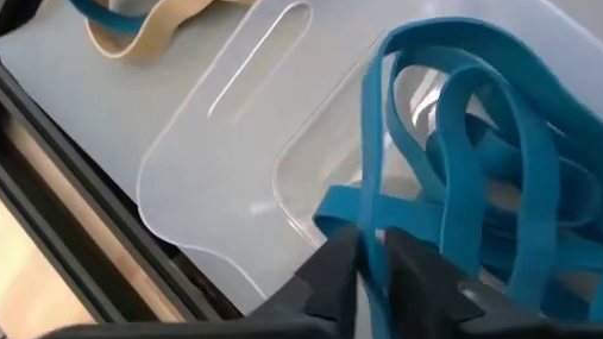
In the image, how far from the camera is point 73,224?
0.28 metres

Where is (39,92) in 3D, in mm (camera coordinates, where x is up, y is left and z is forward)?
(54, 182, 284)

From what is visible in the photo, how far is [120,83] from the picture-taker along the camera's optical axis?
260mm

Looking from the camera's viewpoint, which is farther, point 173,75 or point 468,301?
point 173,75

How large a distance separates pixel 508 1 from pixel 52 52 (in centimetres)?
28.4

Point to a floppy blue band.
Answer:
(369, 175)

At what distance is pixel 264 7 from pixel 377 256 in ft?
0.53

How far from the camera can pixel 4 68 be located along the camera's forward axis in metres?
0.29

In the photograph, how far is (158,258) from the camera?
23.9cm

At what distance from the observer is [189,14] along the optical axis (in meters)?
0.22

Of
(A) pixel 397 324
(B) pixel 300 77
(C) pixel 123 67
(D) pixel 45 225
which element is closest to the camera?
(A) pixel 397 324

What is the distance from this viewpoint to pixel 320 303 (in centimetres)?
6.3

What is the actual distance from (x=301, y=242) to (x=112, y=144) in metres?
0.15

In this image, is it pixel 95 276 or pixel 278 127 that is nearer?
pixel 278 127

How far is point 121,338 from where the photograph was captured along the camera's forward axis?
3.7cm

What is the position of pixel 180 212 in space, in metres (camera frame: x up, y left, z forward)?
(-0.027, 0.075, 0.247)

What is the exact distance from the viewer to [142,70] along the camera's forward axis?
9.94 inches

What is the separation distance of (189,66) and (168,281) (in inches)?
5.14
